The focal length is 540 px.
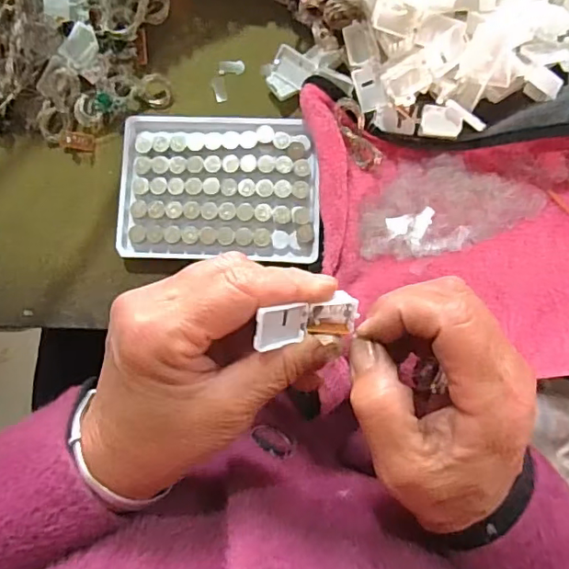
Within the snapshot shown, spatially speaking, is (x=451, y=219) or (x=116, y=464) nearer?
(x=116, y=464)

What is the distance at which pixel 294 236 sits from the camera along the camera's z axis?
34.7 centimetres

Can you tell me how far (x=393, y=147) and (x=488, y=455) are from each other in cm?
20.1

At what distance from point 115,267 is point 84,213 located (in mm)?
44

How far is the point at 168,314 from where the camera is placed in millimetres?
220

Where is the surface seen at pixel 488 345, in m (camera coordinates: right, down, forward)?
(0.085, 0.025, 0.229)

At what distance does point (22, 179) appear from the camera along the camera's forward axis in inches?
14.66

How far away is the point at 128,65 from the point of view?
0.367m

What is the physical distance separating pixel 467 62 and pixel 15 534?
13.15 inches

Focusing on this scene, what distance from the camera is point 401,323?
241mm

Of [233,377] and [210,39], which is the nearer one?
[233,377]

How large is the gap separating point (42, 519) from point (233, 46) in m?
0.306

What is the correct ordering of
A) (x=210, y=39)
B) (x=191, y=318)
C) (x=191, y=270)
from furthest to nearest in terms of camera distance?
(x=210, y=39)
(x=191, y=270)
(x=191, y=318)

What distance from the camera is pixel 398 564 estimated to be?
256 mm

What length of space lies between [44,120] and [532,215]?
1.075 ft

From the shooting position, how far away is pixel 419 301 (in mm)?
238

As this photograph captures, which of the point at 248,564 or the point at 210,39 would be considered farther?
the point at 210,39

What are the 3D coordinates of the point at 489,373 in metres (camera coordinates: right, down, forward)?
(0.084, 0.036, 0.226)

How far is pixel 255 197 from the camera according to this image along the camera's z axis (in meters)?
0.350

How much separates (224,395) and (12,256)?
0.215 metres

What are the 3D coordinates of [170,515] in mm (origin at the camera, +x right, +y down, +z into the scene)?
(-53, 107, 257)

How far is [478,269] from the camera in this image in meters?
0.341

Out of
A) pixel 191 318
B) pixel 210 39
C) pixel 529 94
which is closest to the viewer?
pixel 191 318
